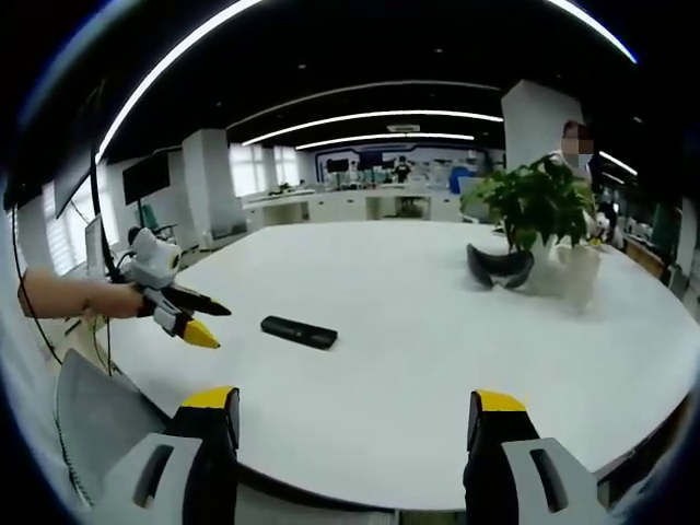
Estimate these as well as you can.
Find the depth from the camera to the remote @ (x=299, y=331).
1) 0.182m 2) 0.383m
2)
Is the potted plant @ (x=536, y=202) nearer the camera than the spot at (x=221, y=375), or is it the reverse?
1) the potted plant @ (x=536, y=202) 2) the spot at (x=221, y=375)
2)
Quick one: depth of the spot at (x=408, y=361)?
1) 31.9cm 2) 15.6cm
1)
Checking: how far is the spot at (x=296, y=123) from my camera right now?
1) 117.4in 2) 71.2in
1)
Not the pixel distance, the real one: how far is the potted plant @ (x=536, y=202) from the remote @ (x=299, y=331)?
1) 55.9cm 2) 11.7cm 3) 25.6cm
1)
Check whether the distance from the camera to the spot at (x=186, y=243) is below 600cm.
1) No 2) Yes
2)
